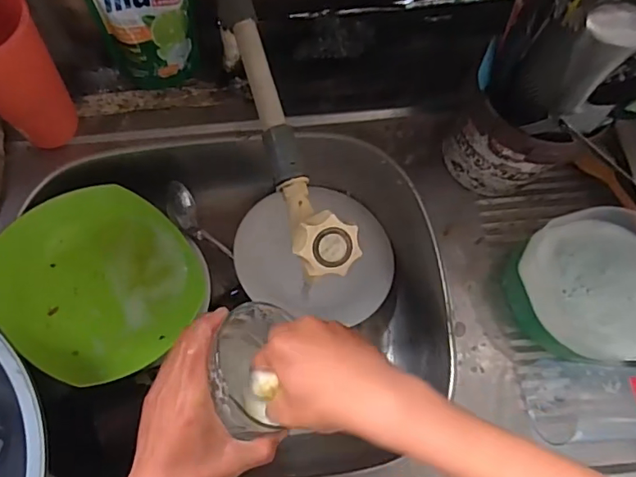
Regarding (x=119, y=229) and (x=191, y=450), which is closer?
(x=191, y=450)

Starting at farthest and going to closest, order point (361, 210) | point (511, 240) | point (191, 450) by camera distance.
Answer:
1. point (361, 210)
2. point (511, 240)
3. point (191, 450)

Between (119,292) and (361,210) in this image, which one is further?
(361,210)

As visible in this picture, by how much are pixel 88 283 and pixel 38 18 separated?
28.1 cm

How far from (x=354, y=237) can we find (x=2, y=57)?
1.094 feet

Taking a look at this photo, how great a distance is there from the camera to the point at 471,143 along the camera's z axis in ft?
1.849

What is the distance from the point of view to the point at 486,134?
0.530 metres

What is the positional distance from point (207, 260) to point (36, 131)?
255mm

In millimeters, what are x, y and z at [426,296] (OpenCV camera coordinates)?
(118, 66, 609)

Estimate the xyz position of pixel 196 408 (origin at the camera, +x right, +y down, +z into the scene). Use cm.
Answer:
(-8.9, 12.3, 36.1)

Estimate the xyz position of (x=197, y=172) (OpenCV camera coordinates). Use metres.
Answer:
(-0.159, -0.086, 0.665)

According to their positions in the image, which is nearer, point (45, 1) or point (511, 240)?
point (45, 1)

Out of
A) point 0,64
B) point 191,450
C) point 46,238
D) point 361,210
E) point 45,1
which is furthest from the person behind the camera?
point 361,210

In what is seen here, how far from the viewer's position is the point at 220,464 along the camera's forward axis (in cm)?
37.1

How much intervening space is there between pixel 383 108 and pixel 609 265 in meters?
0.286

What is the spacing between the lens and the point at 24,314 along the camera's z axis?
1.686 feet

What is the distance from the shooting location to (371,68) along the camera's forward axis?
629 millimetres

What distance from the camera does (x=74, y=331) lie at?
535 millimetres

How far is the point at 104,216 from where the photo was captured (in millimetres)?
575

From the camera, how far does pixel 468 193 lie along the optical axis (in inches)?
24.51

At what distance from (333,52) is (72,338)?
0.431 m

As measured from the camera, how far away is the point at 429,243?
60.5 centimetres

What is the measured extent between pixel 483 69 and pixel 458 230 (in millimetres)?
193
